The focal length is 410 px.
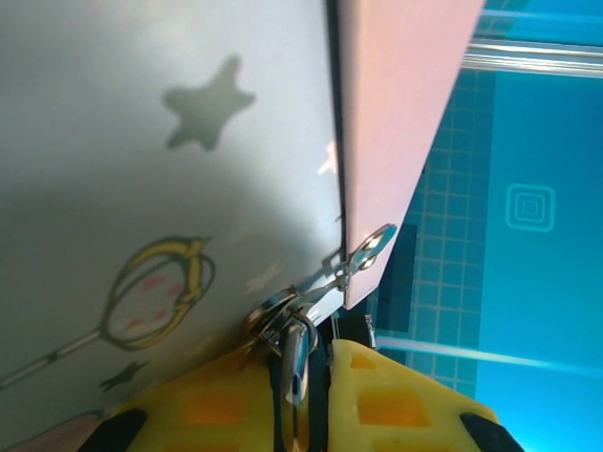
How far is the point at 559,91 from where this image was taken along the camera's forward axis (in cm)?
69.1

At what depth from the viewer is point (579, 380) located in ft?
2.057

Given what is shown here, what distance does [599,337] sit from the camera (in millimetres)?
634

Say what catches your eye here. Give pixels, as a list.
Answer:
- small hasp (366, 249)

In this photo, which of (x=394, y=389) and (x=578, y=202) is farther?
(x=578, y=202)

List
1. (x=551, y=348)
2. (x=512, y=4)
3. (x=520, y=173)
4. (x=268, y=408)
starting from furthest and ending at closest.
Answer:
(x=520, y=173) > (x=551, y=348) > (x=512, y=4) > (x=268, y=408)

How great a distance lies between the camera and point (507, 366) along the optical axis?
638 mm

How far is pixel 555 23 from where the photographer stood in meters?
0.625

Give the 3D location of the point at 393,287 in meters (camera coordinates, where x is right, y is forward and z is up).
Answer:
(0.150, 0.668, -0.100)

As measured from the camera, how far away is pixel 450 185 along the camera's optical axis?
26.93 inches

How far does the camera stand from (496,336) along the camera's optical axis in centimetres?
64.6

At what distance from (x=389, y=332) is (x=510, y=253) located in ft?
0.768

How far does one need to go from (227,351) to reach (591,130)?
0.800 meters

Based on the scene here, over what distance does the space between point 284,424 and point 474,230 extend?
0.669 meters

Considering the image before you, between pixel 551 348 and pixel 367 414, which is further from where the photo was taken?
pixel 551 348

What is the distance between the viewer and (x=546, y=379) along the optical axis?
63.1cm

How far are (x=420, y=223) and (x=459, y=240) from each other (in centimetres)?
6.9

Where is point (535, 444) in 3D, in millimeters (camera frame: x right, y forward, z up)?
(351, 619, -327)
